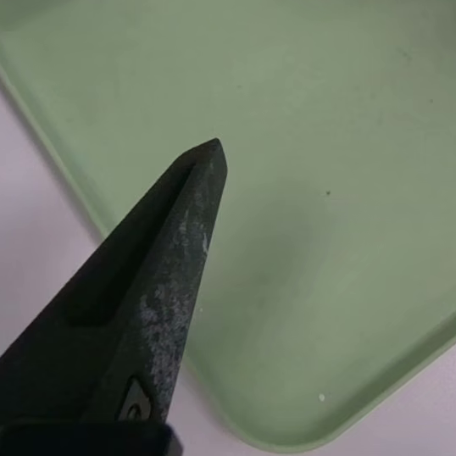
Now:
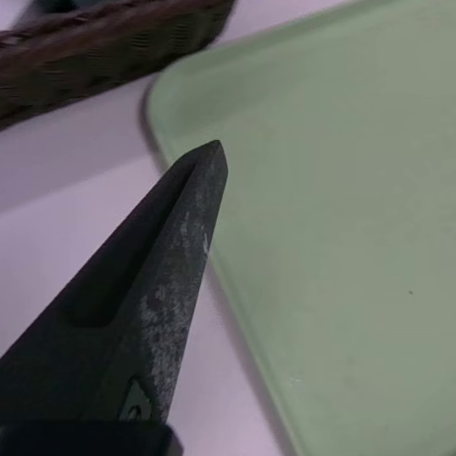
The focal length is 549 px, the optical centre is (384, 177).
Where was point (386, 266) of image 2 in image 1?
[295, 165]
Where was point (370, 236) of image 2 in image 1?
[272, 132]
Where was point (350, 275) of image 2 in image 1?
[252, 180]
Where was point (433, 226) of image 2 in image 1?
[349, 111]
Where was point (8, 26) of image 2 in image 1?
out of view
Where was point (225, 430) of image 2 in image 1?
hidden
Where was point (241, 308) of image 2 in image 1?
hidden
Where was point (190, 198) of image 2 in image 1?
on the gripper
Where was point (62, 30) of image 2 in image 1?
out of view
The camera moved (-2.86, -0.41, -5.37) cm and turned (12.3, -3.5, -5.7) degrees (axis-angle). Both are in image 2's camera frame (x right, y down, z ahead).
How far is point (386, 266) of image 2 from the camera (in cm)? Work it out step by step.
Match in image 1: (295, 165)
Lens distortion: small
Corrected for the turn = (295, 165) rotated by (-12.3, 3.5, 5.7) degrees = (324, 276)
Shift in x = 324 - 386 = -62 px
Pixels from centre = 324 - 384 = -60 px
Depth = (focal length * move right - pixels from centre * move ahead) / shift = (549 * (-2.86) - (-60) * (-5.37)) / (-62) = (-1570.14 - 322.2) / (-62) = -1892.34 / (-62) = 30.5 cm
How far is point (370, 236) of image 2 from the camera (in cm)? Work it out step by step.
Match in image 1: (272, 132)
Lens distortion: small
Corrected for the turn = (272, 132) rotated by (-12.3, 3.5, 5.7) degrees = (305, 241)
Shift in x = 305 - 370 = -65 px
Pixels from centre = 305 - 384 = -79 px
Depth = (focal length * move right - pixels from centre * move ahead) / shift = (549 * (-2.86) - (-79) * (-5.37)) / (-65) = (-1570.14 - 424.23) / (-65) = -1994.37 / (-65) = 30.7 cm
